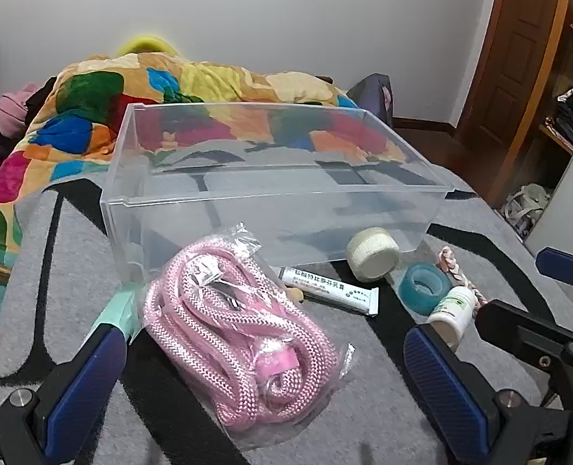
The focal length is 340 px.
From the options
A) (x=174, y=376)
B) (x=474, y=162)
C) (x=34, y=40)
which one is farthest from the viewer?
(x=474, y=162)

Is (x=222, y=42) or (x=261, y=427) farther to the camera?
(x=222, y=42)

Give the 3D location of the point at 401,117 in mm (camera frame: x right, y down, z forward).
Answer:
(828, -820, 2191)

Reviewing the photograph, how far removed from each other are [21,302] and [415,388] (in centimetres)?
27.5

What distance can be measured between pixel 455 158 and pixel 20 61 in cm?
268.4

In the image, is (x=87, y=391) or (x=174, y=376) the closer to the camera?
(x=87, y=391)

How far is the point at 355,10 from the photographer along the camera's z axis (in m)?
1.56

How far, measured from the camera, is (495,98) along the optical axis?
1.85 meters

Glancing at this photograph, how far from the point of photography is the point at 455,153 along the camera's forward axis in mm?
2115

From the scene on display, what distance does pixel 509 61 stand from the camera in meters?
1.65

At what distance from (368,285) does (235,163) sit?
0.629ft

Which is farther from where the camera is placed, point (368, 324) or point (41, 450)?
point (368, 324)

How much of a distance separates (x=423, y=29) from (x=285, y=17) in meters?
0.94

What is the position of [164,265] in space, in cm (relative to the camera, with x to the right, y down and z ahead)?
(-8.2, 2.2, 21.3)

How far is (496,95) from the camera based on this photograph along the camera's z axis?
183.8cm

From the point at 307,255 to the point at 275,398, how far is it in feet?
0.39

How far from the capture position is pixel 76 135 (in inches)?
21.93

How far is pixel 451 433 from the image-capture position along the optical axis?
0.229 feet

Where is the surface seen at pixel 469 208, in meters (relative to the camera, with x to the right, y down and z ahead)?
(0.224, -0.029, 0.365)

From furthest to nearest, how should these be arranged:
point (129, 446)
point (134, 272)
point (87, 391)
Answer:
1. point (134, 272)
2. point (129, 446)
3. point (87, 391)

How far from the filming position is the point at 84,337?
6.90 inches

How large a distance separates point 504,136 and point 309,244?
2.26 metres

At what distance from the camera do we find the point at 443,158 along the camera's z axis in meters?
2.02
